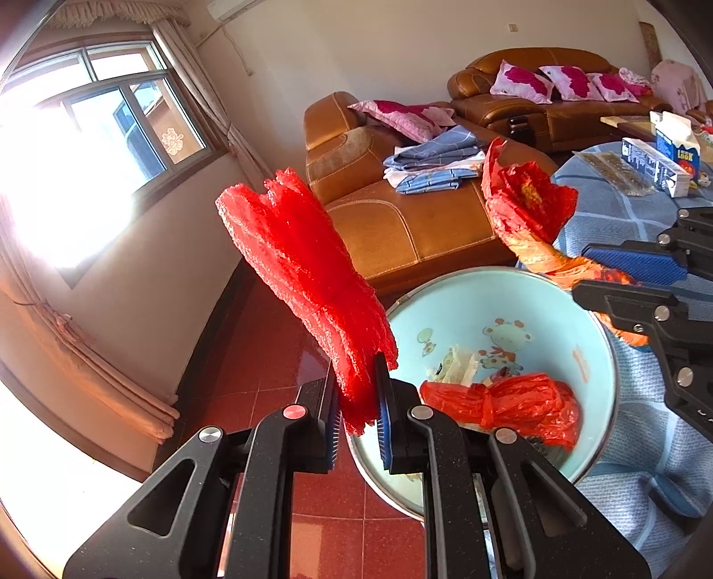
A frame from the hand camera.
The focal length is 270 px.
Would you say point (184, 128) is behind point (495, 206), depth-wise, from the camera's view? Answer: Yes
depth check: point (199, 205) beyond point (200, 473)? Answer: Yes
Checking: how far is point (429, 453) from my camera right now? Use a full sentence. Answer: The distance from the camera to point (429, 453) comes out to 0.06 m.
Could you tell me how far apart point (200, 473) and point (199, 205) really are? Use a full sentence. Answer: A straight line from point (200, 473) to point (199, 205) would be 2.01 m long.
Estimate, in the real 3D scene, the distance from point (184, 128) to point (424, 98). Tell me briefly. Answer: Straight-line distance, point (184, 128) to point (424, 98): 2.18 m.
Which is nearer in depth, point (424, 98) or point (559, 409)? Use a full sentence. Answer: Of point (424, 98) and point (559, 409), the lower depth value goes to point (559, 409).
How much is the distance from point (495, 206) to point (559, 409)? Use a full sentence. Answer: The straight-line distance between point (495, 206) and point (559, 409) is 0.18 m.
